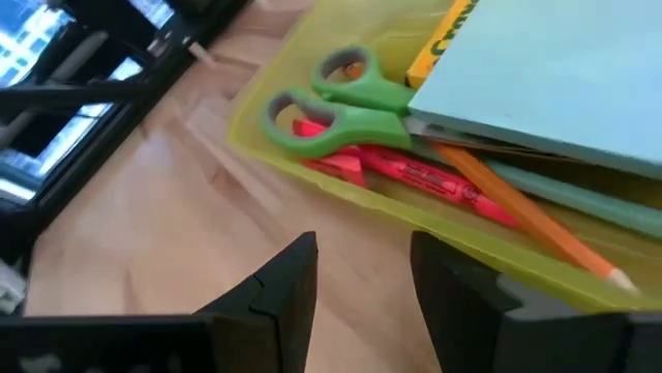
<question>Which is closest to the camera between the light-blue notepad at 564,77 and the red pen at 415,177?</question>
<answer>Weighing the light-blue notepad at 564,77 against the red pen at 415,177 for camera distance, the nearer is the light-blue notepad.</answer>
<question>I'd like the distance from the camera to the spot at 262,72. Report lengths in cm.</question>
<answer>The photo places the spot at 262,72 at a depth of 30.2 cm.</answer>
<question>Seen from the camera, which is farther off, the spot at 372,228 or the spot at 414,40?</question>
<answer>From the camera's viewpoint, the farther of the spot at 372,228 and the spot at 414,40 is the spot at 414,40.</answer>
